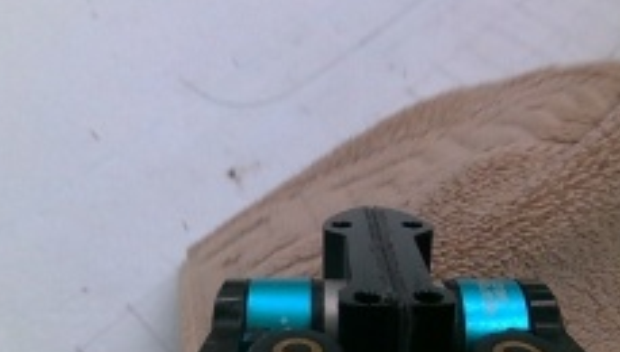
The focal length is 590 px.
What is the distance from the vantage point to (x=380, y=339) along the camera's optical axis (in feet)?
0.266

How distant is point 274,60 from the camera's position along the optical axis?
25.4 centimetres

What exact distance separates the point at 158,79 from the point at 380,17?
10.3 centimetres

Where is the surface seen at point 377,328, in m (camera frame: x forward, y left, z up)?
(0.081, -0.009, -0.021)

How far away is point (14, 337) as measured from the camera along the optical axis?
7.01 inches

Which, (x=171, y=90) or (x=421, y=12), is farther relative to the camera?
(x=421, y=12)

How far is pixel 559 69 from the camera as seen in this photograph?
0.240m

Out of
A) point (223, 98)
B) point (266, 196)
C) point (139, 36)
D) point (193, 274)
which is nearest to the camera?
point (193, 274)

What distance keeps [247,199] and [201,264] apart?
0.101 feet

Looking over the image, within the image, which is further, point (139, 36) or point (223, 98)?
point (139, 36)

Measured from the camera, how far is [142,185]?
0.214m

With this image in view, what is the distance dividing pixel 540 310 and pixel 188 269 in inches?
5.23

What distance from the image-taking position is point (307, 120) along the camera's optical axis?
234 millimetres

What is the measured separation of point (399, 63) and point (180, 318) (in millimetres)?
141

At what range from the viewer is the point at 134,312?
18.4 cm

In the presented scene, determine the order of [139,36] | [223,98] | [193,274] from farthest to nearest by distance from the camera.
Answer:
[139,36] > [223,98] > [193,274]

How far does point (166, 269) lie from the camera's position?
0.635 feet

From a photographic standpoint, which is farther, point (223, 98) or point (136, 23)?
point (136, 23)

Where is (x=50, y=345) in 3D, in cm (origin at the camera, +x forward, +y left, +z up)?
(17.7, 8.0, -5.2)

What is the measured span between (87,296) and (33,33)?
0.135 metres

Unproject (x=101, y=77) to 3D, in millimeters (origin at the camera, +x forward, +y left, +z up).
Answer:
(246, 86, 40)

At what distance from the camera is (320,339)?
0.073 metres
